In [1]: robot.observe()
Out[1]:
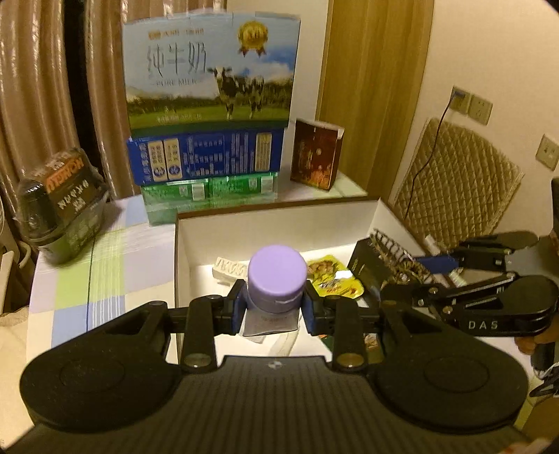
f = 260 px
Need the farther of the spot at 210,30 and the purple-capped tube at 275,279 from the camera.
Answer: the spot at 210,30
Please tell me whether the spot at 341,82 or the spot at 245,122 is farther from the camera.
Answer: the spot at 341,82
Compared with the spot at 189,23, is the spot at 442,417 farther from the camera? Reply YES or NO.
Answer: NO
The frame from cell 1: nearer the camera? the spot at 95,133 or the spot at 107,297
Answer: the spot at 107,297
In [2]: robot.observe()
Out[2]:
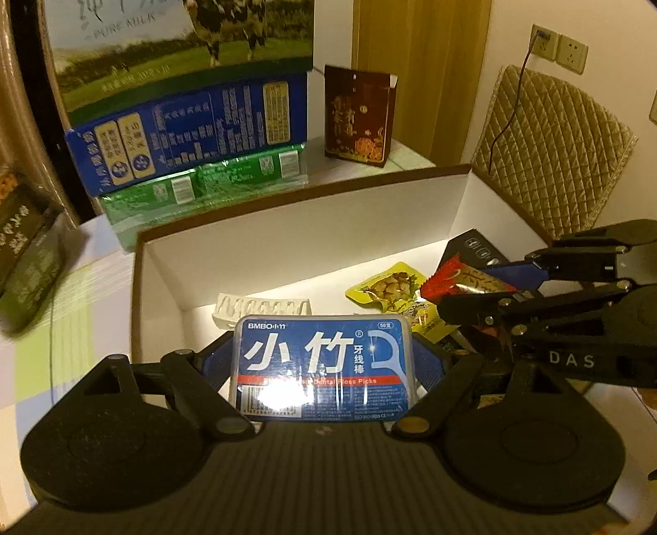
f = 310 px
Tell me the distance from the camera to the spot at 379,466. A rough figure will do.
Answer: roughly 5 cm
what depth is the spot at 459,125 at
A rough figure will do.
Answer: roughly 83 cm
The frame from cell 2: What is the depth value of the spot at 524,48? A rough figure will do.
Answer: roughly 56 cm
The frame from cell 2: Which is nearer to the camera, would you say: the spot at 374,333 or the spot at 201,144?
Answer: the spot at 374,333
